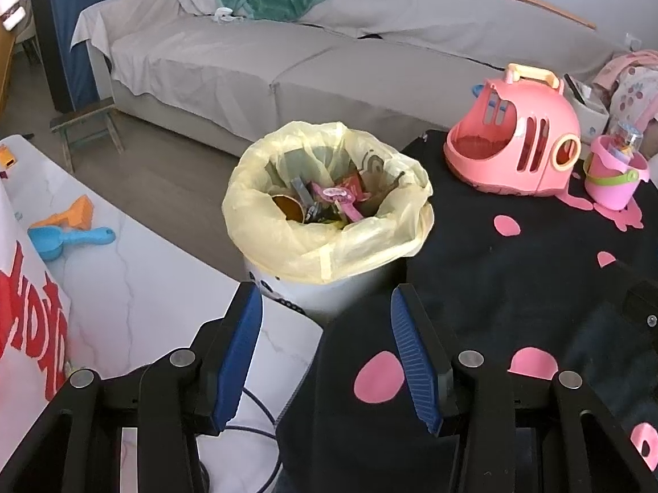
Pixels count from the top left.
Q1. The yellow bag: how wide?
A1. 257 millimetres

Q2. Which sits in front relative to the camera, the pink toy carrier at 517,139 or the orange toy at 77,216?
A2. the pink toy carrier

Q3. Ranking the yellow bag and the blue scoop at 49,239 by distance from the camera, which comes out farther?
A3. the blue scoop

